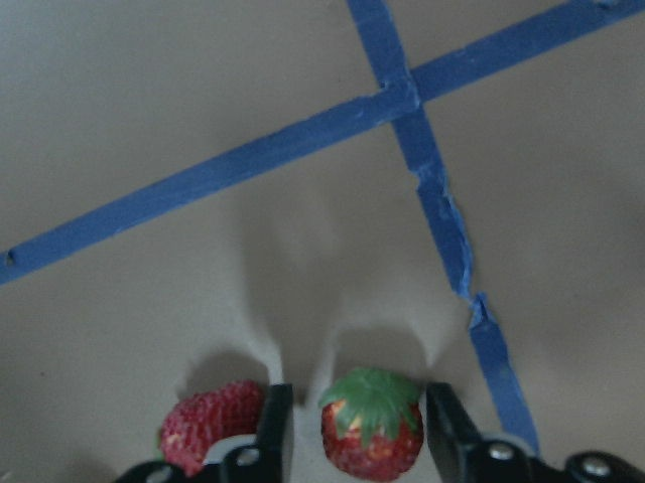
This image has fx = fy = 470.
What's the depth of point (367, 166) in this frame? Approximately 13.8cm
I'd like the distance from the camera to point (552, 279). Approximately 14.0cm
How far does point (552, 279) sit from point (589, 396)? Approximately 4.1cm
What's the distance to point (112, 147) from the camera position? Approximately 14.6cm
